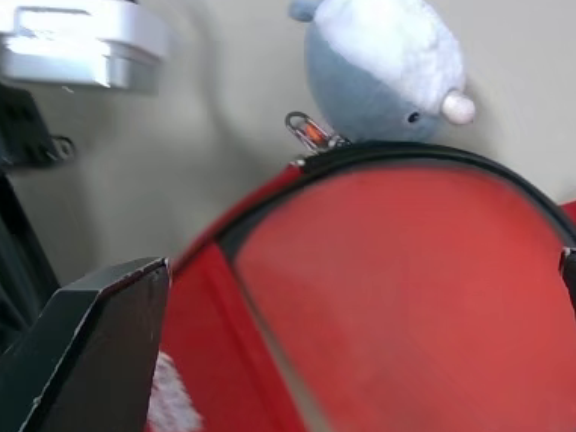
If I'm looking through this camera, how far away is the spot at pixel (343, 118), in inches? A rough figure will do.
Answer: ~12 inches.
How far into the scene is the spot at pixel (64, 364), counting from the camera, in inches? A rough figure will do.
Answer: ~3 inches.
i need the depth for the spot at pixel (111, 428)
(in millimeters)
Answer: ~75 millimeters.
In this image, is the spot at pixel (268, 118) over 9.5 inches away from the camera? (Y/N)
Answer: Y.
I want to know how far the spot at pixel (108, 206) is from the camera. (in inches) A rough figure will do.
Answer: ~11 inches.
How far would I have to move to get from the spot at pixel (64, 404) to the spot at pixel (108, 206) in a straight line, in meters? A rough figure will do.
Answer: ~0.22 meters.
